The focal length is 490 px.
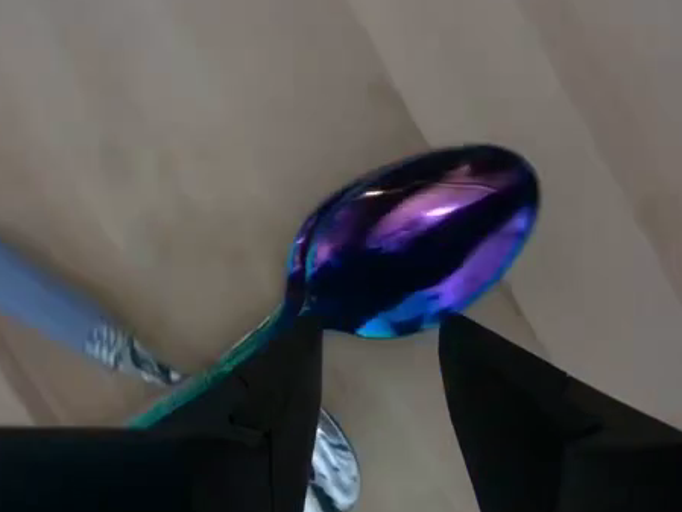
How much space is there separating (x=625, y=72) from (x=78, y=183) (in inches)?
6.61

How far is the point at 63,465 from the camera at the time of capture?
34 millimetres

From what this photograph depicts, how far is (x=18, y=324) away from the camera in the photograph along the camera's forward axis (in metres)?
0.14

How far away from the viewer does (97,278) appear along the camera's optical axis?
0.14m

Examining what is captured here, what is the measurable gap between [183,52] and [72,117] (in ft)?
0.12

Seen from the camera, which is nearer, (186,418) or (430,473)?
(186,418)

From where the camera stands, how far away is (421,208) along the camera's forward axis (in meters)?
0.12

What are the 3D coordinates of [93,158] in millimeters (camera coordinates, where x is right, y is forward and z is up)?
(-70, 139, 28)

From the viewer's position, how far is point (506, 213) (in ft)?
0.41

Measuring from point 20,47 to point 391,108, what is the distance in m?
0.10

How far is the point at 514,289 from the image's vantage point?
152 millimetres

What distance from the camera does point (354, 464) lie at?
5.75 inches

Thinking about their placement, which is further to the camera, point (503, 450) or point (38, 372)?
point (38, 372)

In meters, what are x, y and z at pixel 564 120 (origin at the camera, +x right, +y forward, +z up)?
(0.069, 0.151, 0.042)

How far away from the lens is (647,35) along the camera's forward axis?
0.15 metres

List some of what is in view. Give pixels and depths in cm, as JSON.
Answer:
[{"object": "iridescent spoon", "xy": [418, 242], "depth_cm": 12.3}, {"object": "worktop", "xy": [646, 143], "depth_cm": 15.4}]

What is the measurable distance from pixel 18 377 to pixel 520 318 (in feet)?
0.49
